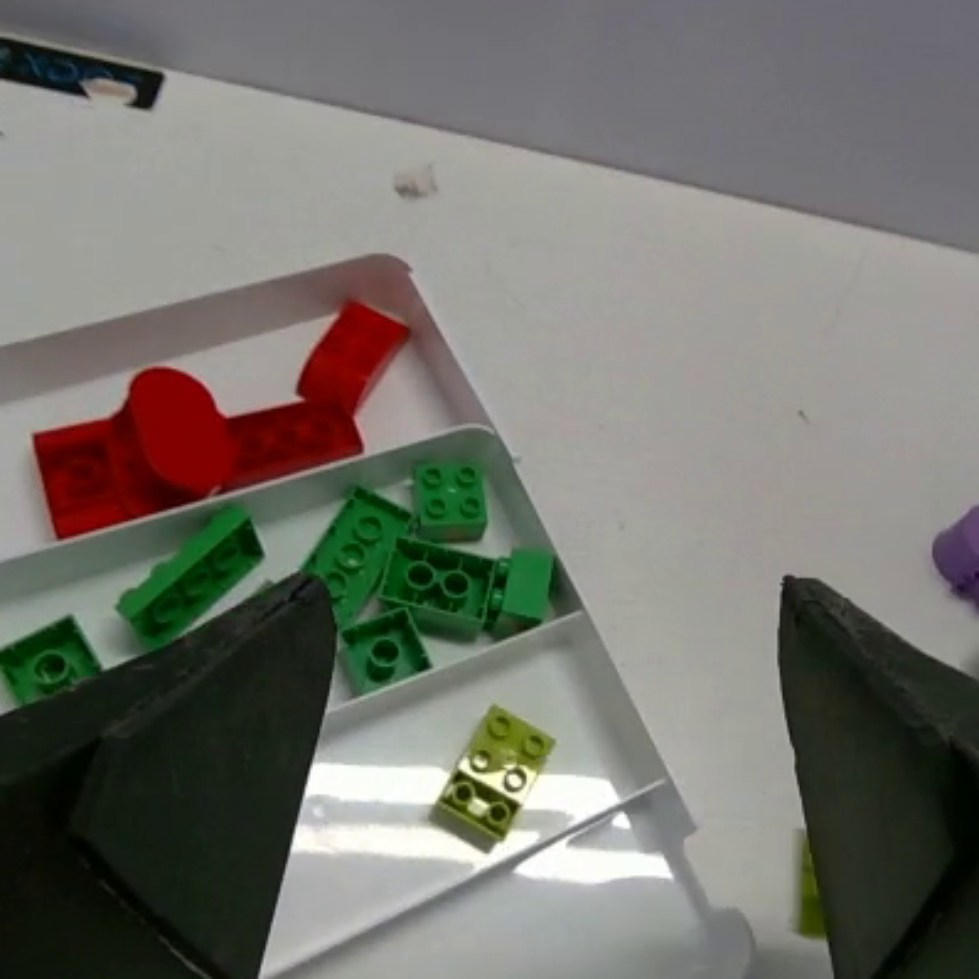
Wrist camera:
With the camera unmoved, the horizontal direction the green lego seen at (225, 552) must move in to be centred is right.
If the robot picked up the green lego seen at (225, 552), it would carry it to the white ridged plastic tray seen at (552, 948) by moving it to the right in the frame.
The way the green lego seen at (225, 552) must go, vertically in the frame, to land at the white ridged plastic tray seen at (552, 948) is down.
